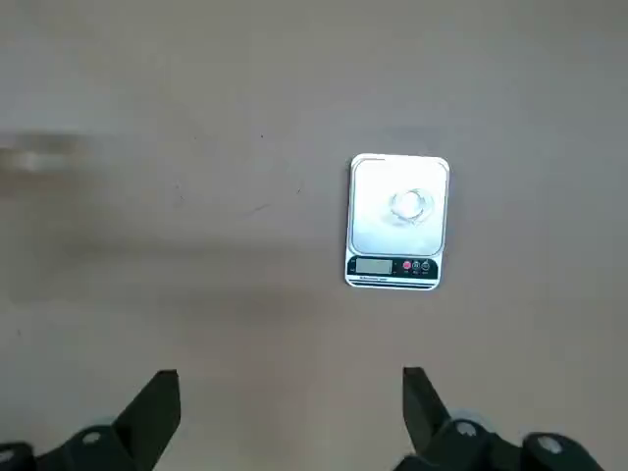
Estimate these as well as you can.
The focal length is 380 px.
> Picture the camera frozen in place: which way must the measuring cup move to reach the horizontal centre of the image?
Left.
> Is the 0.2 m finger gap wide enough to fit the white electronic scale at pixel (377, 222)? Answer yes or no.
Yes.
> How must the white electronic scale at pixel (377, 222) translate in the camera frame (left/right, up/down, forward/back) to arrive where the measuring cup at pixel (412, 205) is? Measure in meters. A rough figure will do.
Right by 0.05 m, up by 0.02 m and back by 0.00 m.
